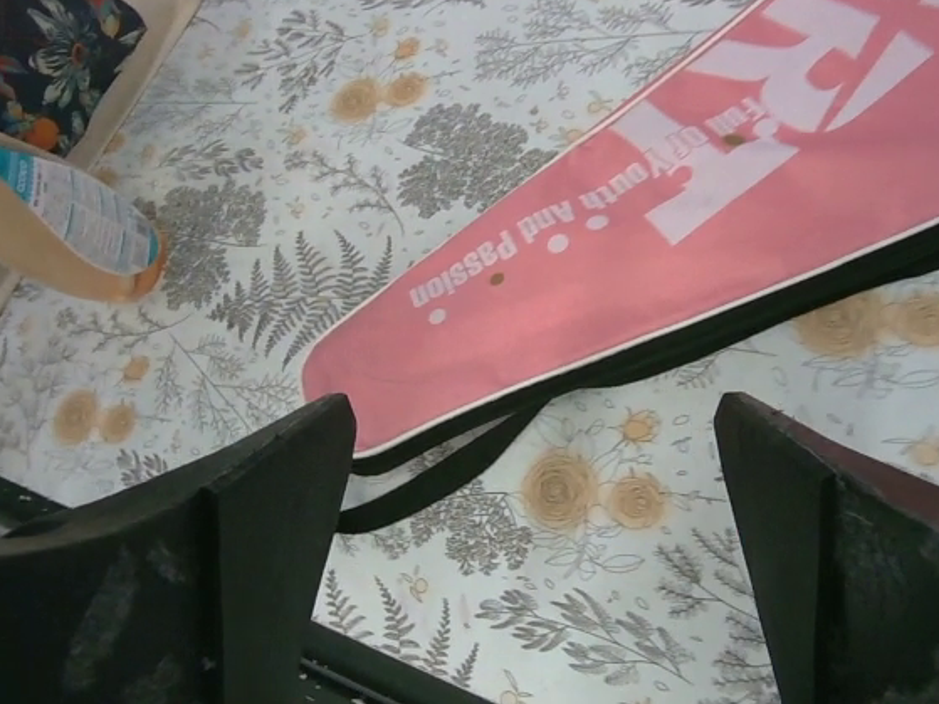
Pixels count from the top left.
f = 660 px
The horizontal offset in the image from the tool tip to the pink fabric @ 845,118 is 6 inches to the right.
With respect to the fingers, the black strap @ 466,462 is located on the left.
Moving straight along its axis, the tool tip reaches the level of the black strap @ 466,462 after 4 inches.
Relative to the camera, the pink fabric sits at a depth of 13 inches.
